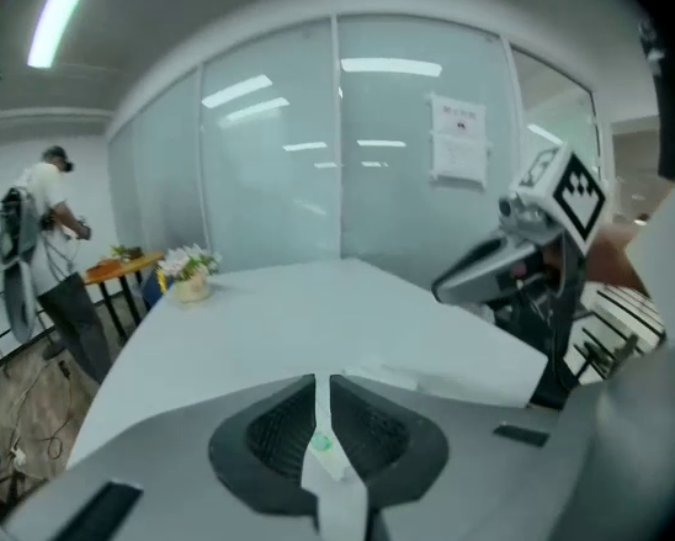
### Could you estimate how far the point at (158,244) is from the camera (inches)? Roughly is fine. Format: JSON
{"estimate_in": 62}

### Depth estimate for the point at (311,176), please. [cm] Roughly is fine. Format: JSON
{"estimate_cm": 108}

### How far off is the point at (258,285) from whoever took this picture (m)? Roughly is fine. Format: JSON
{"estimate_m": 0.72}

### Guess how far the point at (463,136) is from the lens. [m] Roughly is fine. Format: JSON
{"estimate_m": 0.84}

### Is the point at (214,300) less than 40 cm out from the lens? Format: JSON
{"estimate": false}

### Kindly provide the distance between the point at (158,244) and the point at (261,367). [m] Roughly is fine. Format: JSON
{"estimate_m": 2.30}

